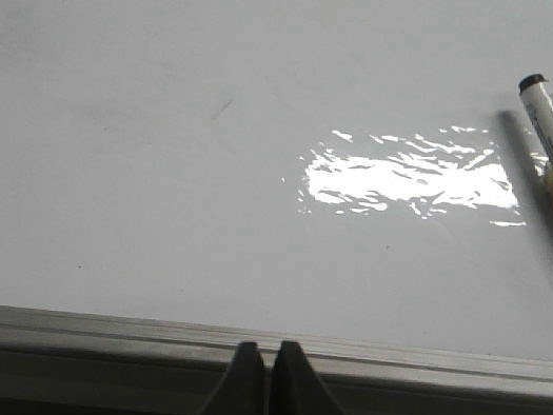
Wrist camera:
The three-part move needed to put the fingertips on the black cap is 147 mm right, 49 mm up and 198 mm forward.
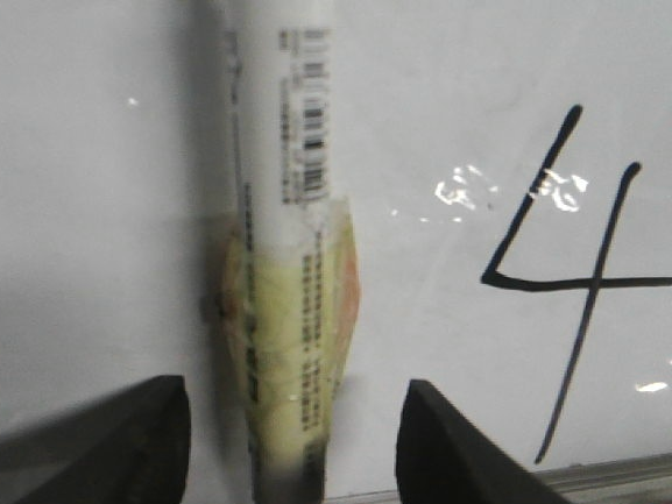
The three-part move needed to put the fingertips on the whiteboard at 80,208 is 41 mm left, 42 mm up and 7 mm forward.
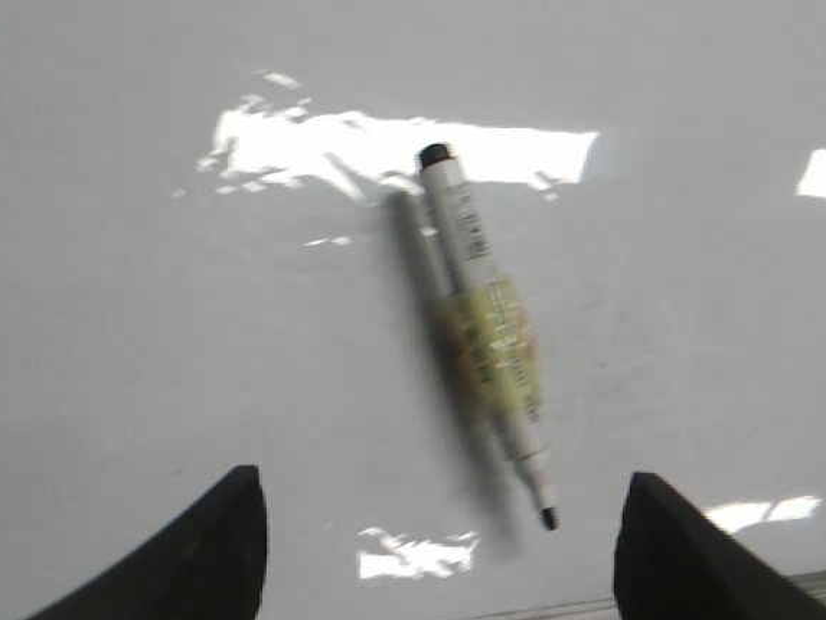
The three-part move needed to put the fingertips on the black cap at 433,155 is 2 mm left, 39 mm up and 144 mm forward.
